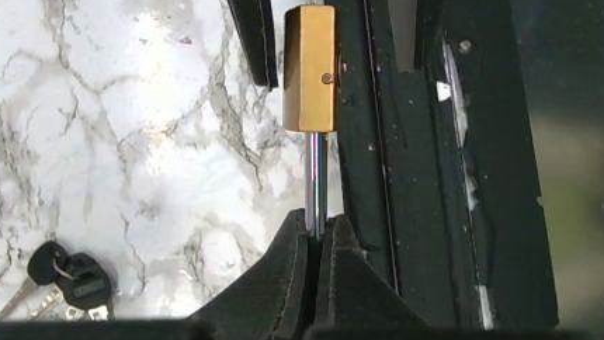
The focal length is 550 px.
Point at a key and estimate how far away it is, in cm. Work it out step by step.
Location: (86, 291)
Edge pixels: (78, 308), (100, 266)
Size in the image = sqrt((100 - 78)^2 + (308 - 266)^2) = 47 px
Real size ≈ 3.0 cm
Depth = focal length * real size / size in the image = 550 * 3.0 / 47 = 35.1 cm
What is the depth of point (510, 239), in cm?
43.1
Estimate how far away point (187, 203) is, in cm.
39.8
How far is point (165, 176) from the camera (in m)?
0.399
